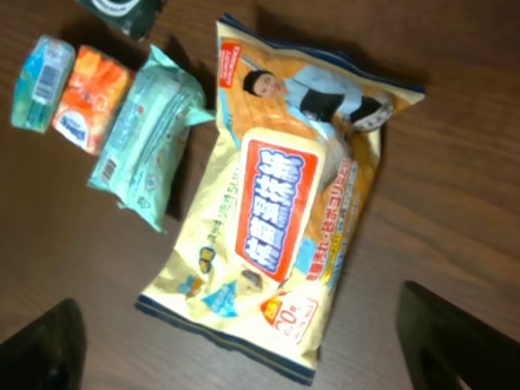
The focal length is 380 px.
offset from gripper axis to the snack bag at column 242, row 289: right 0.8 cm and down 9.9 cm
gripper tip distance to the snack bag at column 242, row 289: 16.4 cm
